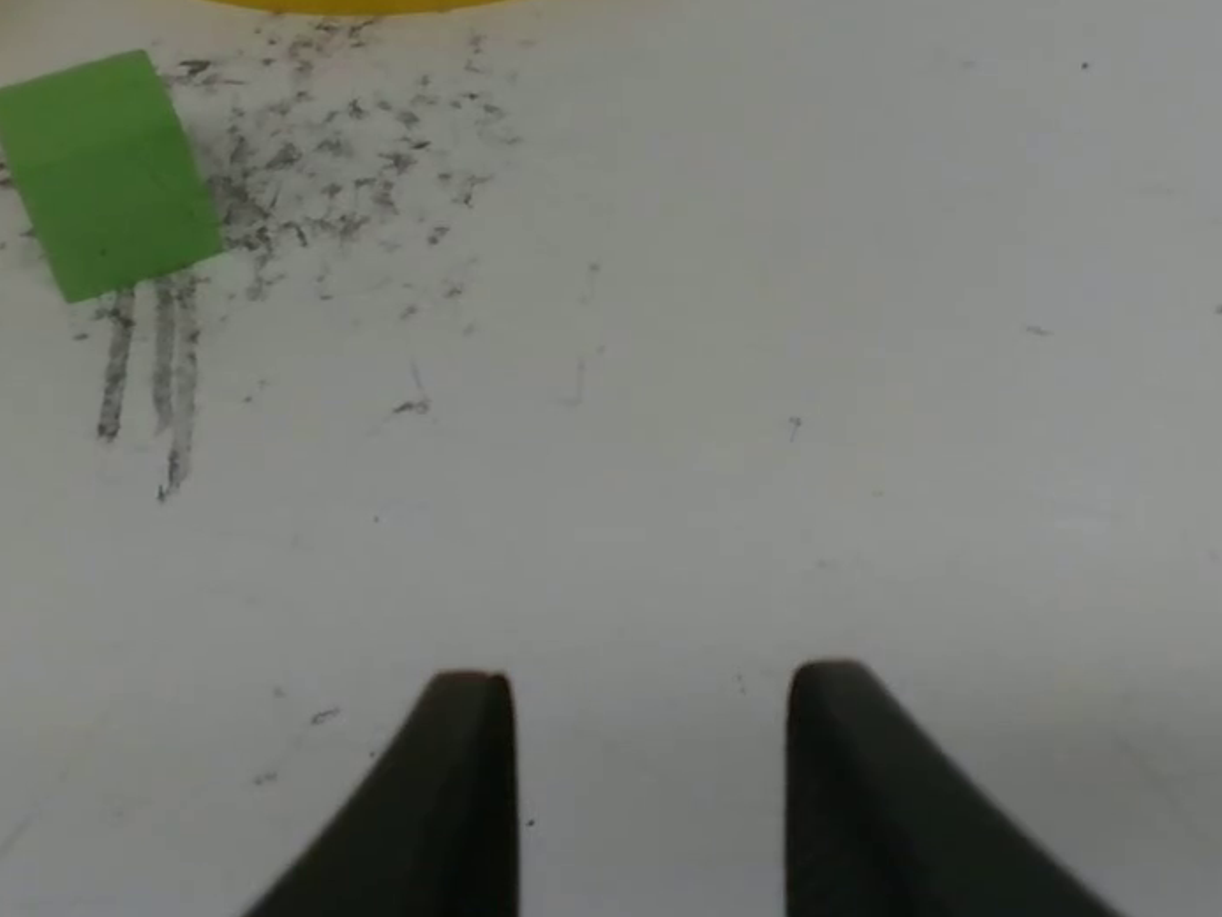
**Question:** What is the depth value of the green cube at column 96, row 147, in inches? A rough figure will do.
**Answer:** Roughly 13 inches.

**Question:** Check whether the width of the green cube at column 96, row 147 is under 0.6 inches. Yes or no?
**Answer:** No.

